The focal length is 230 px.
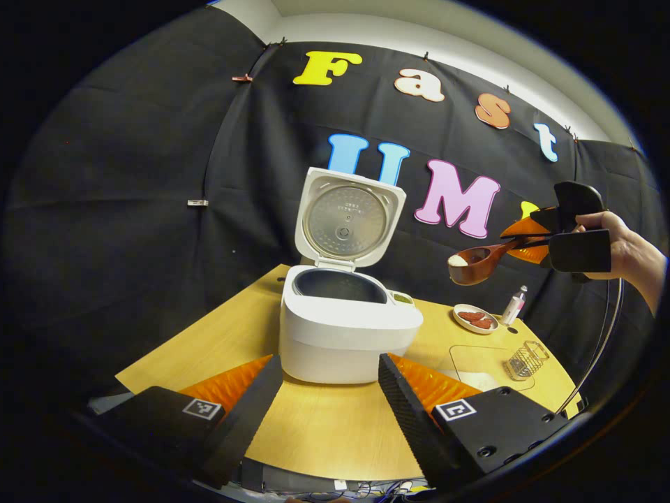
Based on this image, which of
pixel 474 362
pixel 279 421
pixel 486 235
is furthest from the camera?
pixel 486 235

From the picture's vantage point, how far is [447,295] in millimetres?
835

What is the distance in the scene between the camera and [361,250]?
1.819 feet

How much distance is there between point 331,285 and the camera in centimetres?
53.2

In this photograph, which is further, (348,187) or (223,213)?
(223,213)

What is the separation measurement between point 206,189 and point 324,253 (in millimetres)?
630

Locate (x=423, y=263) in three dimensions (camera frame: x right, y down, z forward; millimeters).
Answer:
(348, 50, 822)

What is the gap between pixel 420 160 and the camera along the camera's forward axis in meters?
0.749

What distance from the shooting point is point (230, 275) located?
90.6 cm

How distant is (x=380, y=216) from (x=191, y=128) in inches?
30.75

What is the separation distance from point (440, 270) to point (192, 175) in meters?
1.073

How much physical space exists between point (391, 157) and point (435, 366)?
2.575 feet

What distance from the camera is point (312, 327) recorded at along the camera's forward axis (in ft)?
0.928

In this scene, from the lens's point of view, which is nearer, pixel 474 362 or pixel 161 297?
pixel 474 362

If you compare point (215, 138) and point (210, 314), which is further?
point (215, 138)

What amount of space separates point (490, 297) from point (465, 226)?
0.392 metres

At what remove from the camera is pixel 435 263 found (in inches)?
32.15

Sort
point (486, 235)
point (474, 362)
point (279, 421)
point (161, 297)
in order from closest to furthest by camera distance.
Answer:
point (279, 421), point (474, 362), point (161, 297), point (486, 235)

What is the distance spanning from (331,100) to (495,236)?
941mm

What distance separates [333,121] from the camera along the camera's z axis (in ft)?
2.470

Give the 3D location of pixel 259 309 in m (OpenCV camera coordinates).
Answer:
(-0.194, 0.167, 0.531)

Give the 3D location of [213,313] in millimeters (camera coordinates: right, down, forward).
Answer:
(-288, 166, 454)

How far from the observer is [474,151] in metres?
0.710
